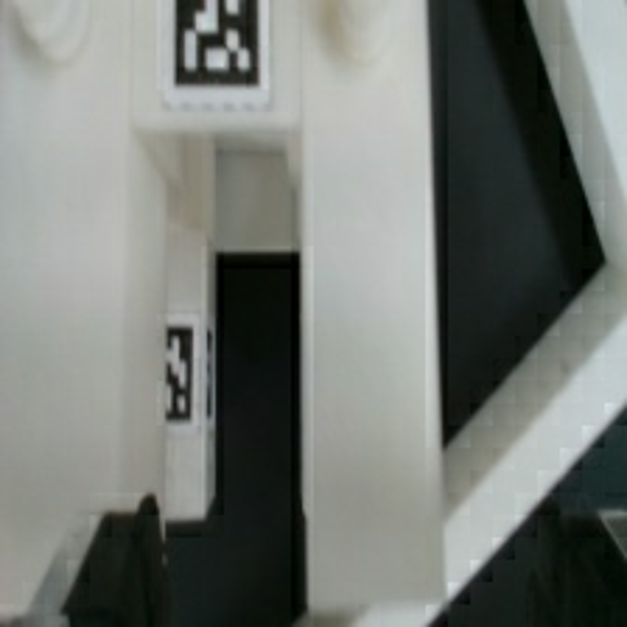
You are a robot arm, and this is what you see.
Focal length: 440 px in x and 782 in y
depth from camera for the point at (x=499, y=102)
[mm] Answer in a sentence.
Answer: The camera sees the point at (x=499, y=102) at a depth of 207 mm.
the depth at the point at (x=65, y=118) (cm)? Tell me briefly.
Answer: The point at (x=65, y=118) sits 10 cm from the camera.
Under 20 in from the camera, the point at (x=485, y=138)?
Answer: Yes
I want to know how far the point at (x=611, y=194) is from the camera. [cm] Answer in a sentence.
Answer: The range from the camera to the point at (x=611, y=194) is 19 cm.
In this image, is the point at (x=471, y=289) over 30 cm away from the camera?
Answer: No
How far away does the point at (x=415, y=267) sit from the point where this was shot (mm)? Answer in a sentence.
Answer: From the viewpoint of this photo, the point at (x=415, y=267) is 103 mm away.
